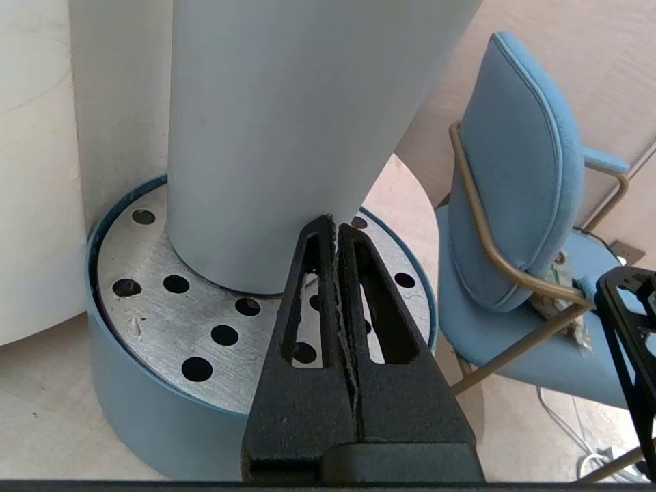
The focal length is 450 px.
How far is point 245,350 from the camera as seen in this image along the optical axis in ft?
0.466

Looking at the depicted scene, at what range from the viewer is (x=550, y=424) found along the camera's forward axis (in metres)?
1.162

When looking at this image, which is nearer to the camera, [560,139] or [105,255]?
[105,255]

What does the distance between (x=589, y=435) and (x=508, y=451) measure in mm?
270

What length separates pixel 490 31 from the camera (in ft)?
3.181

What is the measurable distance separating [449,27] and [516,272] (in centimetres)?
57.2

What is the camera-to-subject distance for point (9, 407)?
149mm

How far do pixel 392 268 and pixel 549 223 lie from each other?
47.1 cm

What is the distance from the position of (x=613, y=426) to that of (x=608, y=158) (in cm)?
70.8

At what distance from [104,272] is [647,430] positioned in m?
0.389

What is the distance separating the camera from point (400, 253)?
0.621ft

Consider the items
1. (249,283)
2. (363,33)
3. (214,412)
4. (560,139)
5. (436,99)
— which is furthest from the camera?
(436,99)

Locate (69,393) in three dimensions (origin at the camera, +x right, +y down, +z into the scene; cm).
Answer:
(-9.8, 5.6, 16.0)

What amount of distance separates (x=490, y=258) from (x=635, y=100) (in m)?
0.643

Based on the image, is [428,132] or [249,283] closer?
[249,283]

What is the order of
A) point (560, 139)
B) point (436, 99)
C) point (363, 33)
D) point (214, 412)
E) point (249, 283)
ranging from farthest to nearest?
point (436, 99)
point (560, 139)
point (249, 283)
point (214, 412)
point (363, 33)

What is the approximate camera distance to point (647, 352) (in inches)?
14.40

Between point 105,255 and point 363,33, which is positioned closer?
point 363,33

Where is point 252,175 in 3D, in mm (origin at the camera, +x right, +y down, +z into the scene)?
(-21, -19, 119)

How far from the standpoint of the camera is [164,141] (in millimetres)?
190

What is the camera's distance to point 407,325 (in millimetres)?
101

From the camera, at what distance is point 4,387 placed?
15.4 cm

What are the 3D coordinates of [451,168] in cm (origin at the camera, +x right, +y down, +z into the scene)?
(30.9, -19.7, 116.0)
